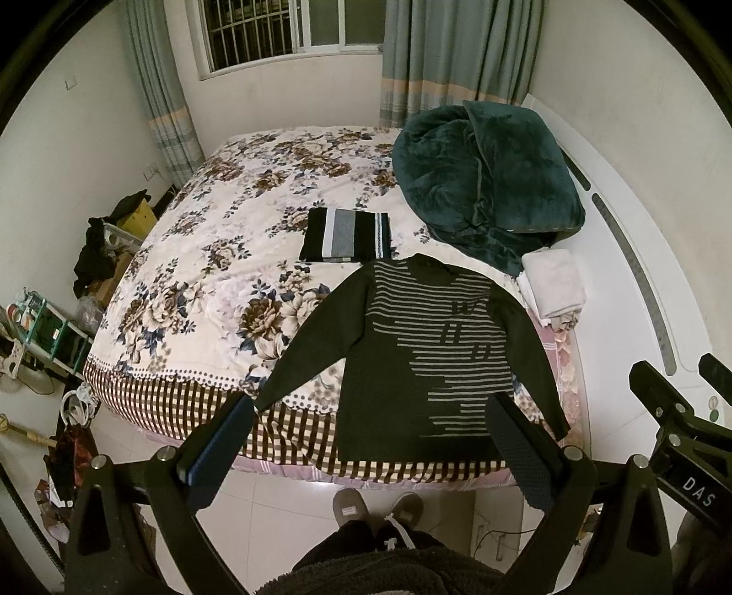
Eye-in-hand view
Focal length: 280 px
The point at (x=338, y=134) or the folded white towel at pixel (x=553, y=283), which one's closer? Answer: The folded white towel at pixel (x=553, y=283).
The point at (x=404, y=183) or the floral bedspread at pixel (x=219, y=274), which one's closer? Answer: The floral bedspread at pixel (x=219, y=274).
The point at (x=564, y=205) or the point at (x=390, y=103), which one's closer? Answer: The point at (x=564, y=205).
The point at (x=478, y=424) or the point at (x=384, y=504), which one's closer? Answer: The point at (x=478, y=424).
The heaped teal blanket at pixel (x=489, y=183) or the point at (x=578, y=298), which one's closer? Answer: The point at (x=578, y=298).
Tell me how far it is between the folded black-and-grey striped garment at pixel (x=347, y=235) and the floral bedspread at pixel (x=219, y=274). Give it in cm. Answer: 39.6 cm.
